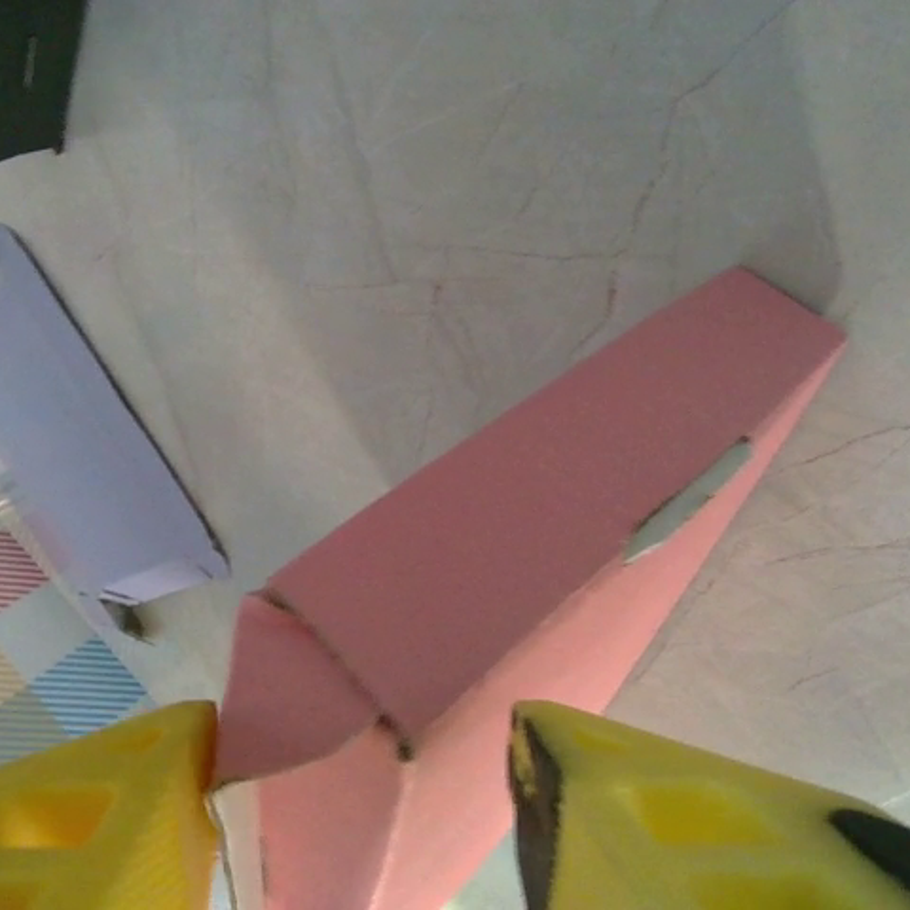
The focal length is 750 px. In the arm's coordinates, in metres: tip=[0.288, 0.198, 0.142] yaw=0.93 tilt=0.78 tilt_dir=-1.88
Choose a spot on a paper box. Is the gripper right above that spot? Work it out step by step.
Paper box: at (518, 573)
Where the gripper would land: (363, 738)
Gap right in the picture ≈ 0.003 m
Gap up in the picture ≈ 0.011 m
Picture right, in the arm's axes = (cos(yaw), sin(yaw)) = (cos(0.93), sin(0.93)) = (0.598, 0.802)
Picture up, in the arm's axes = (-sin(yaw), cos(yaw)) = (-0.802, 0.598)
Move = gap right · picture right + gap up · picture up = 0.003 · (0.598, 0.802) + 0.011 · (-0.802, 0.598) = (-0.007, 0.009) m
Target = tip + move = (0.288, 0.198) + (-0.007, 0.009) = (0.281, 0.207) m
Length of the move = √((-0.007)² + 0.009²) = 0.011 m
Lined up (within 0.02 m)? 0.011 < 0.02, so yes
